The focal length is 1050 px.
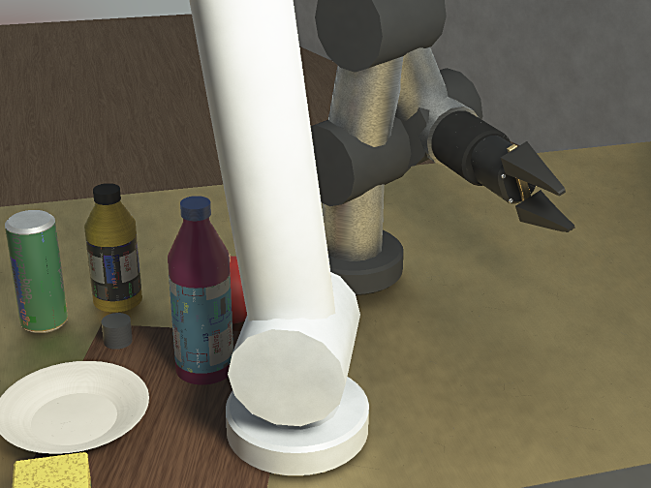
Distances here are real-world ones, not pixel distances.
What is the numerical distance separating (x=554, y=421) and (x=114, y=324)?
19.13 inches

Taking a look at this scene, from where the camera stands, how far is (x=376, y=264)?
1.279 m

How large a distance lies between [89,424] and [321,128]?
41.4 cm

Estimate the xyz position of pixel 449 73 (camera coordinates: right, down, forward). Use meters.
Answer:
(0.153, -0.211, 1.294)

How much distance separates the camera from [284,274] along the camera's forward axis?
0.922 metres

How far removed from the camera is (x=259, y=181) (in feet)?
2.891

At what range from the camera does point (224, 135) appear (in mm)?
874

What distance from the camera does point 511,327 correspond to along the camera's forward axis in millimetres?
1222

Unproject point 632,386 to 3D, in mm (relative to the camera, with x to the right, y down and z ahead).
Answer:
(329, 154, 1121)

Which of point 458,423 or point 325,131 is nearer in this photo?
point 458,423

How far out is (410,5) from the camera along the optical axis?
1.113m

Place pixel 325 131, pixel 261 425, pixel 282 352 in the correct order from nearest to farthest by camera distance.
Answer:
pixel 282 352 < pixel 261 425 < pixel 325 131

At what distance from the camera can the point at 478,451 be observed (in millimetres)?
1028

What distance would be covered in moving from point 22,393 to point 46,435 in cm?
6.3

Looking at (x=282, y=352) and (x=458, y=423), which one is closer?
(x=282, y=352)

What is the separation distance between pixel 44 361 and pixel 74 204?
1.255 feet

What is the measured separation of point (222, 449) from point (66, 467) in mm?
153

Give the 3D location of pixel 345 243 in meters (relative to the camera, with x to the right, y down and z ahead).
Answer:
(0.024, -0.001, 1.276)

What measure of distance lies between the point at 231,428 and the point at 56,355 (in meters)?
0.263

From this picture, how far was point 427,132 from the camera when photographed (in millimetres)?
1222

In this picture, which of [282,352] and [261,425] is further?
[261,425]

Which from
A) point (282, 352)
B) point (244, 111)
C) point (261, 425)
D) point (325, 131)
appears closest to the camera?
point (244, 111)

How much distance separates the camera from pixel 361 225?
4.146 ft
